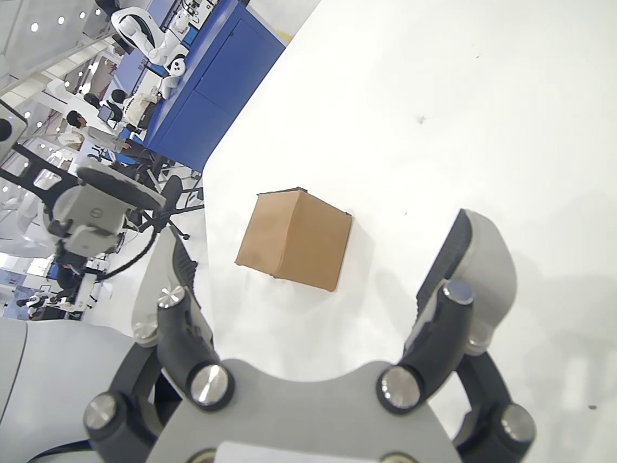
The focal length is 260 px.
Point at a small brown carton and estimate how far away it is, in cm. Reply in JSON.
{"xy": [294, 239], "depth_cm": 23.7}
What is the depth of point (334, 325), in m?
0.25
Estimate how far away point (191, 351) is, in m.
0.06
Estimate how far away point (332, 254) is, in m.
0.26
